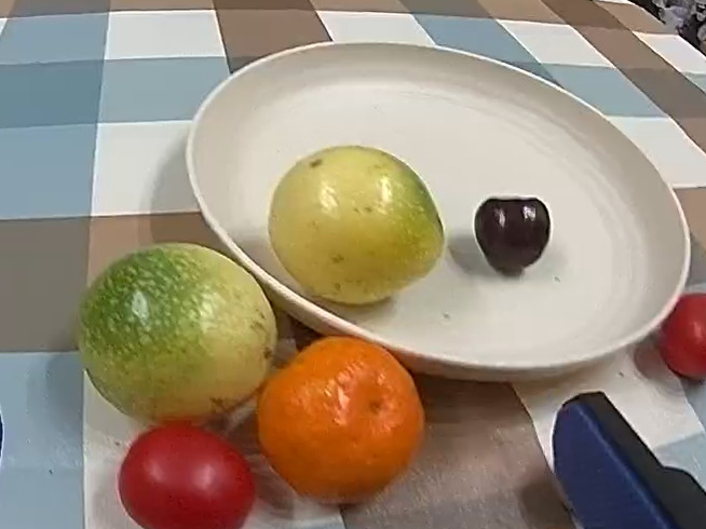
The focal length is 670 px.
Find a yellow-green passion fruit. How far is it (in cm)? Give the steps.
Location: (356, 226)
Opposite edges: (309, 155), (396, 294)
Size in the image = √((396 − 309)² + (294 − 155)²) = 164 px
Real size ≈ 4.9 cm
Depth = focal length × real size / size in the image = 670 × 4.9 / 164 = 20.0 cm
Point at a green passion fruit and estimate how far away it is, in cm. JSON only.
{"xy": [176, 334], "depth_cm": 15.1}
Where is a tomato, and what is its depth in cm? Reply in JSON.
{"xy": [187, 485], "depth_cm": 13.9}
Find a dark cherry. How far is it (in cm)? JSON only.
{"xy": [513, 234], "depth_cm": 21.9}
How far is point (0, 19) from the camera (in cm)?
37.8
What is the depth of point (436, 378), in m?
0.198
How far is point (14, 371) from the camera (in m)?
0.186
